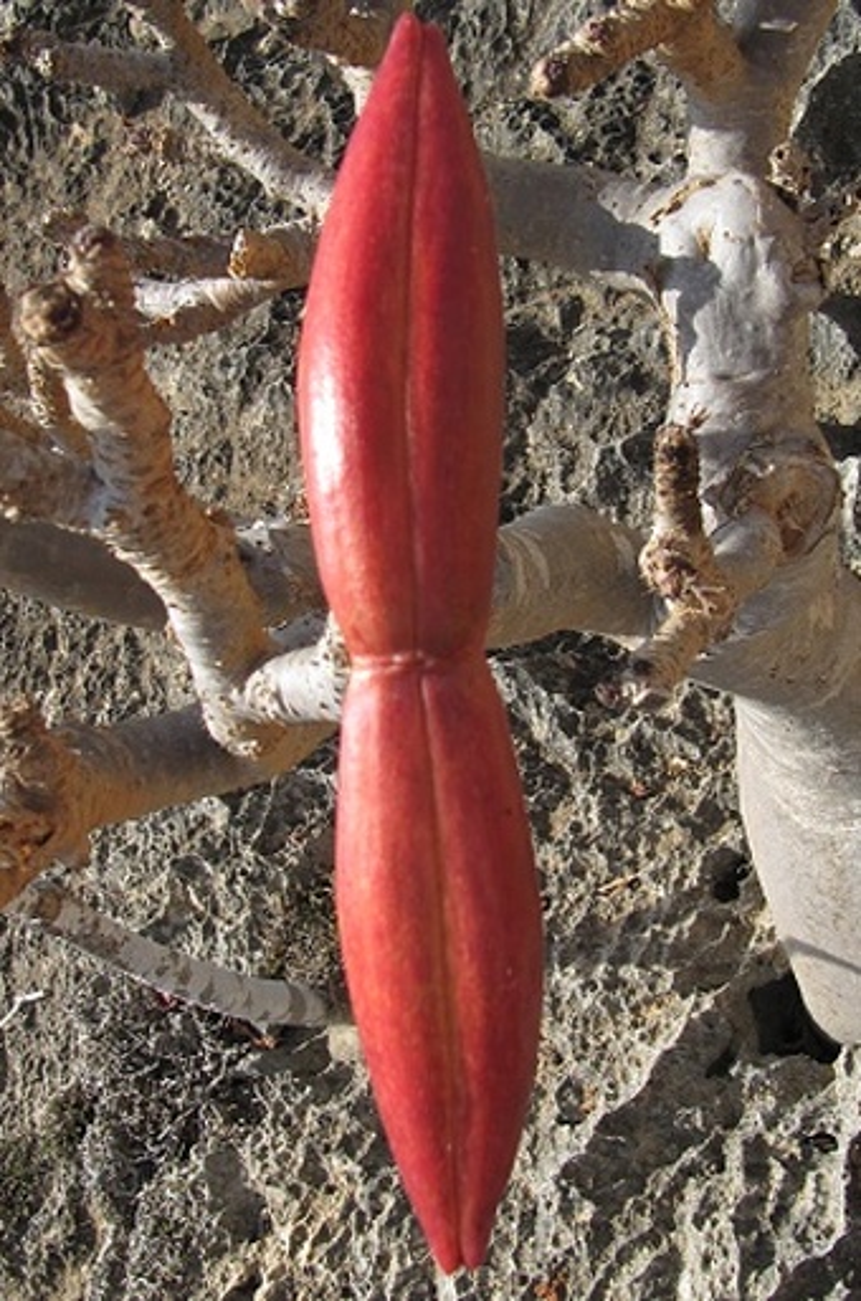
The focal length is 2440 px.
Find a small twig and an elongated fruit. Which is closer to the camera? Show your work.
Small twig: at (148, 479), depth ≈ 50.6 cm
Elongated fruit: at (421, 644), depth ≈ 41.4 cm
Compare the depths: 41.4 < 50.6
Answer: elongated fruit
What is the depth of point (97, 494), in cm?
50.9
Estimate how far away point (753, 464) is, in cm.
62.7
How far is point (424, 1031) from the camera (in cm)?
40.9
